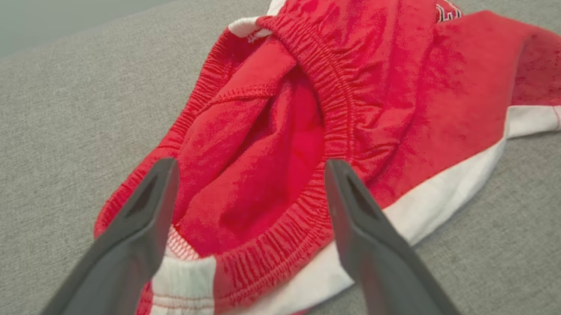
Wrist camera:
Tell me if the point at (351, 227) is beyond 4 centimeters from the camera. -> Yes
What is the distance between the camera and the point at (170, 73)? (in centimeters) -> Maybe 26.5 centimeters.
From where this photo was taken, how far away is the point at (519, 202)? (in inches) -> 7.4 inches.
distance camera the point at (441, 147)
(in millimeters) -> I'd say 172 millimeters.
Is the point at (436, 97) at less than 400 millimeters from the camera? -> Yes
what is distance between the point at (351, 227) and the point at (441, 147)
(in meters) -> approx 0.104 meters
